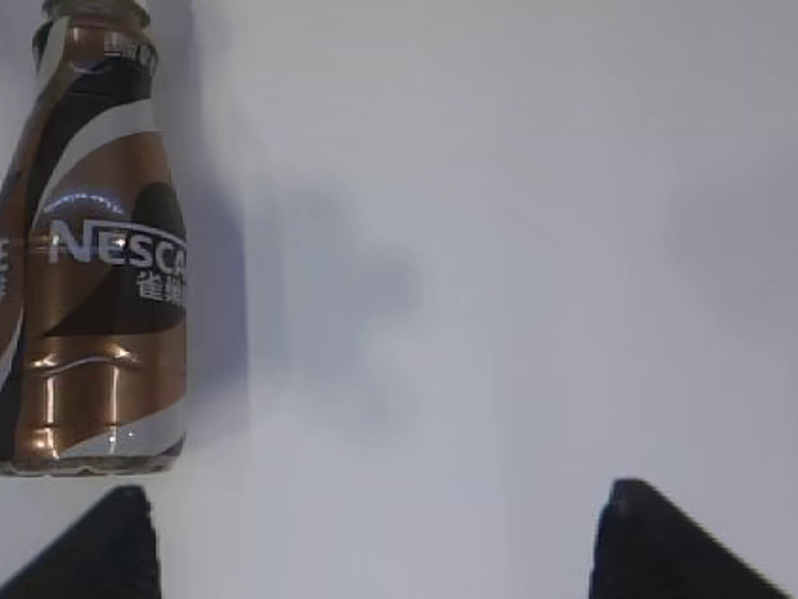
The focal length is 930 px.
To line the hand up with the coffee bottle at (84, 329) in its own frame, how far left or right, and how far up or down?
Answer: The gripper should go 0.076 m to the left and 0.036 m down.
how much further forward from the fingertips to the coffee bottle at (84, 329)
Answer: 0.132 m or so.
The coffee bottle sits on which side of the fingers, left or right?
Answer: Left, as far as I can tell.
